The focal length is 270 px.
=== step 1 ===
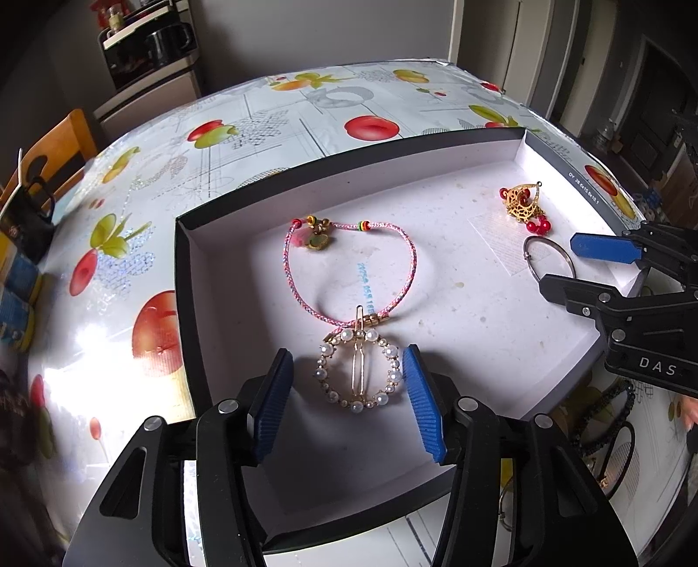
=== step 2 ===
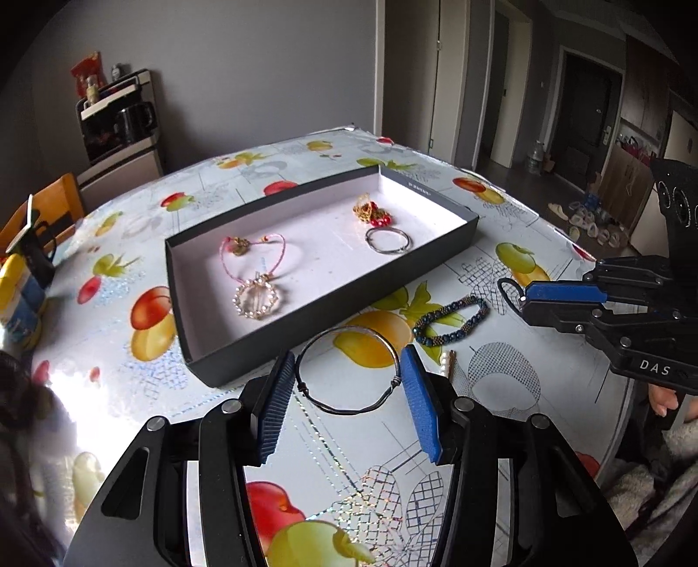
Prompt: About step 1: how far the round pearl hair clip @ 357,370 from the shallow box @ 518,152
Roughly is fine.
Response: Approximately 247 mm

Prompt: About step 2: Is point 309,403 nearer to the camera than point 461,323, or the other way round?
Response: Point 309,403

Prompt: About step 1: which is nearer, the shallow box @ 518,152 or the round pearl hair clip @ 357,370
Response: The round pearl hair clip

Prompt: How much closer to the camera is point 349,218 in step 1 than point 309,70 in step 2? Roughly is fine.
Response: 932 mm

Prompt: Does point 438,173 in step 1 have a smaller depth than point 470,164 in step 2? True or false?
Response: True

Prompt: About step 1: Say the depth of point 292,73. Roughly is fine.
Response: Approximately 360 mm

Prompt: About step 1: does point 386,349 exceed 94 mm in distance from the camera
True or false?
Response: True

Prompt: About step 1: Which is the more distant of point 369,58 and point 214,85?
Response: Point 369,58

